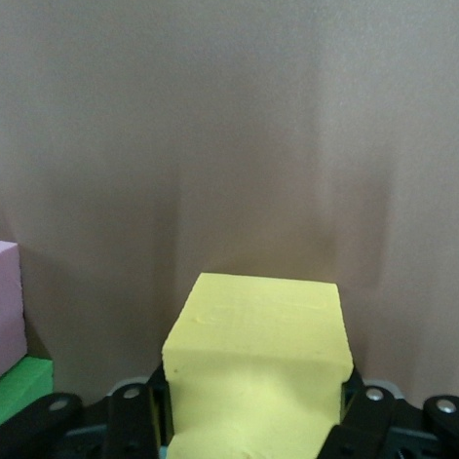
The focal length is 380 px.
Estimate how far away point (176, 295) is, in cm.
17.6
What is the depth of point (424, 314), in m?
0.176
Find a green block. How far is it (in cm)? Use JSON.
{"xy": [26, 381], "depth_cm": 17.5}
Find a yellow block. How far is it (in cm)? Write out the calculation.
Pixel: (256, 356)
Edges: (164, 366), (352, 366)
Size in pixels = 352 - 164 = 188 px
Physical size ≈ 5.8 cm
Depth = focal length · physical size / size in pixels = 380 · 5.8 / 188 = 11.7 cm
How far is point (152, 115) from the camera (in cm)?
15.2
